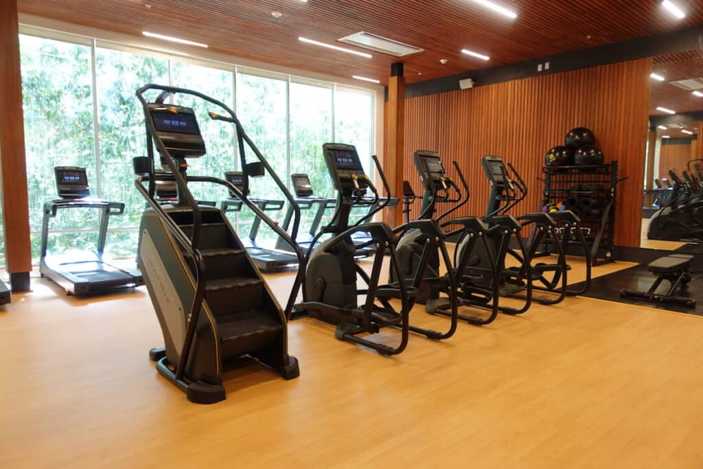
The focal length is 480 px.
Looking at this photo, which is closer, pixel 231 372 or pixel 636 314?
pixel 231 372

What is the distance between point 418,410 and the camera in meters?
2.62

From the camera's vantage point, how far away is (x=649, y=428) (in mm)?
2443

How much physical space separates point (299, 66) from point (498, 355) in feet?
25.6

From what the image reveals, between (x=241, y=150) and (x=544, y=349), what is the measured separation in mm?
2700

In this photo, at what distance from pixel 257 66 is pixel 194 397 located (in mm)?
7811

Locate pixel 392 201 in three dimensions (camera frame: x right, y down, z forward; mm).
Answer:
(537, -434, 6332)

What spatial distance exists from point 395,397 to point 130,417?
1428 millimetres

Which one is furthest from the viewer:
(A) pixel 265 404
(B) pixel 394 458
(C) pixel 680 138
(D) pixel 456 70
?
(C) pixel 680 138

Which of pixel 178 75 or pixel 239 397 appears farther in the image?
pixel 178 75

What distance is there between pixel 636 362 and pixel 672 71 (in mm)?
7889

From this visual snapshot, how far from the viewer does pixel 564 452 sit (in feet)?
7.22

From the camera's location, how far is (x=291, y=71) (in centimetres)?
980

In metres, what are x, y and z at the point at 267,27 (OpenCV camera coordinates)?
(-1.25, -3.09, 7.17)

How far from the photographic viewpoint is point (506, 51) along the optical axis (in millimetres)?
8406

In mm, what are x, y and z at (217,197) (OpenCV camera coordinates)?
(-2536, -700, 9094)

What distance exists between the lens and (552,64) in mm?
8664

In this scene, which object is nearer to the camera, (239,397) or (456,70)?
(239,397)

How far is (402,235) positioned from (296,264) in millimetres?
2753

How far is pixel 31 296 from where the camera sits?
5.11 metres

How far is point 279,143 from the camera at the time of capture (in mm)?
9766

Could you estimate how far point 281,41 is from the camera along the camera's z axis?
790 centimetres

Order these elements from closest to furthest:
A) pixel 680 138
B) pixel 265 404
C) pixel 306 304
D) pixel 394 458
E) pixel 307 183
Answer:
pixel 394 458 → pixel 265 404 → pixel 306 304 → pixel 307 183 → pixel 680 138
